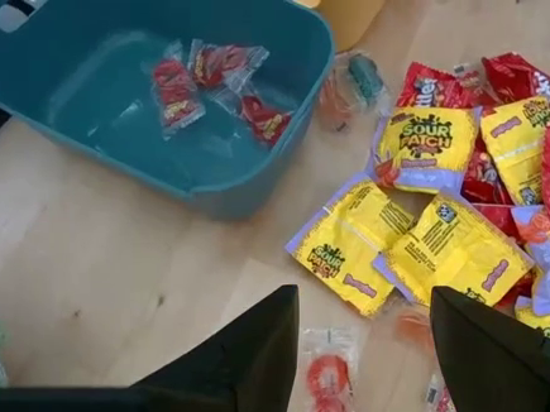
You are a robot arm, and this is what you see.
If a loop walks image rows from top to bottom, which of the red packet at pixel (x=519, y=81) or the yellow packet at pixel (x=359, y=223) does it hit first?
the red packet

If the yellow packet at pixel (x=359, y=223) is struck on the side facing away from the red packet at pixel (x=519, y=81), which way does it get knocked from the camera's view, left or right?
right

To find the yellow packet at pixel (x=359, y=223) in the image after spotting the red packet at pixel (x=519, y=81), should I look left or right?
left

When a scanner sweeps this picture from top to bottom, does it reach the yellow packet at pixel (x=359, y=223) later than the red packet at pixel (x=519, y=81)?
yes

